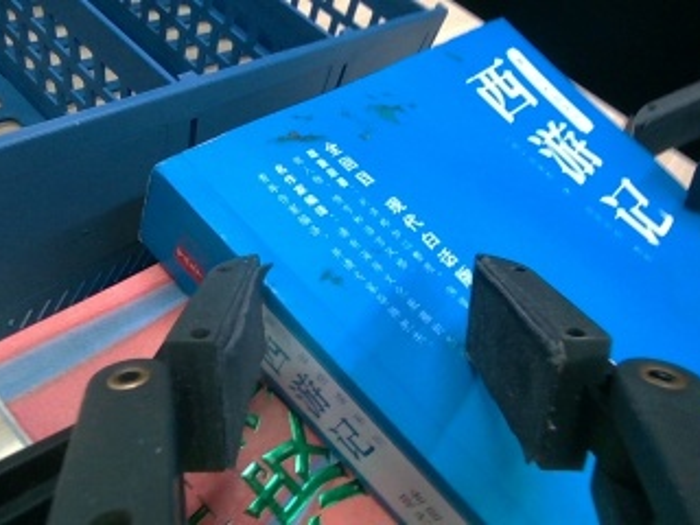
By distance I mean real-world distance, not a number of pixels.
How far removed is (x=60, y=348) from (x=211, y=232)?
4.4 cm

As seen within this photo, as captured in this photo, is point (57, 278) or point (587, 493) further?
point (57, 278)

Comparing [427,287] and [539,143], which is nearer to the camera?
[427,287]

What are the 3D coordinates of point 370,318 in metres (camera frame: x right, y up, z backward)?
(0.005, -0.013, -0.112)

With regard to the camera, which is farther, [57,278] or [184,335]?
[57,278]

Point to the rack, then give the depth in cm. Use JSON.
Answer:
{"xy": [64, 141], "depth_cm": 12.0}

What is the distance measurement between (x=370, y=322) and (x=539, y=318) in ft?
0.146

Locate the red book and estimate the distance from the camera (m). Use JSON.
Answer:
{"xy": [88, 362], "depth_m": 0.106}

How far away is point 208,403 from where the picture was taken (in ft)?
0.222

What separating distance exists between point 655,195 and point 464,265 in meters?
0.102

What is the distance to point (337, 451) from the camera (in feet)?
0.374

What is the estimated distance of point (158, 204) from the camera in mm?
118

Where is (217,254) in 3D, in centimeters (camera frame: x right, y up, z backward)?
(-3.1, 0.2, -10.8)

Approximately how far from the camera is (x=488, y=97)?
0.585 feet

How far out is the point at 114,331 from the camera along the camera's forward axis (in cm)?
11.2

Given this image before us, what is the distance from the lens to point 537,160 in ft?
0.556

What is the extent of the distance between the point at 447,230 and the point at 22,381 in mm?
111

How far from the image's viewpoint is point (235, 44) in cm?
24.4

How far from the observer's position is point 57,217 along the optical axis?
136 millimetres
